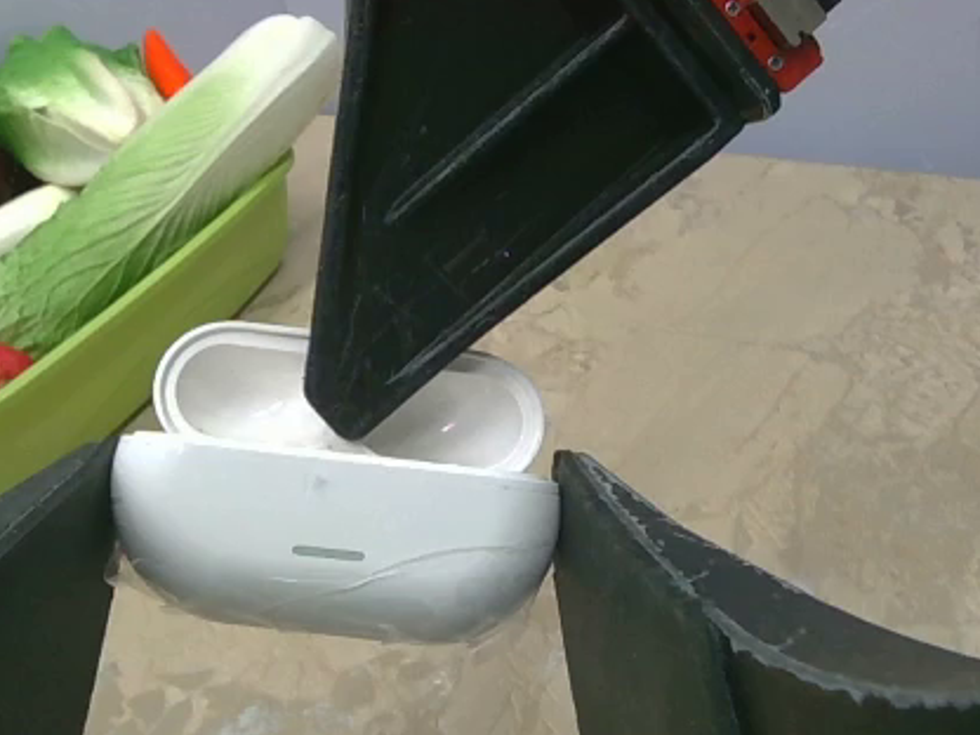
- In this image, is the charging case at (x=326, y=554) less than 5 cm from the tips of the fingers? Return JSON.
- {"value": true}
